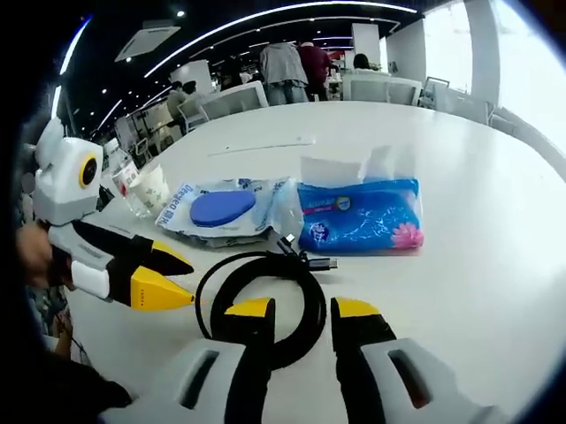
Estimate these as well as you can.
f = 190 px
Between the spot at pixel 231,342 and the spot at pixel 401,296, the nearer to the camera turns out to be the spot at pixel 231,342.
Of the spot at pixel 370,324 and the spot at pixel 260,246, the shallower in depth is the spot at pixel 370,324.
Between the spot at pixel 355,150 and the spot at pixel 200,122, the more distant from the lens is the spot at pixel 200,122.
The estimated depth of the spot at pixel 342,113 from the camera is 0.614m.
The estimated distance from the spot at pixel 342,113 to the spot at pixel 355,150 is 0.354m.
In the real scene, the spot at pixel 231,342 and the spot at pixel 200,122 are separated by 3.503m, point to point.
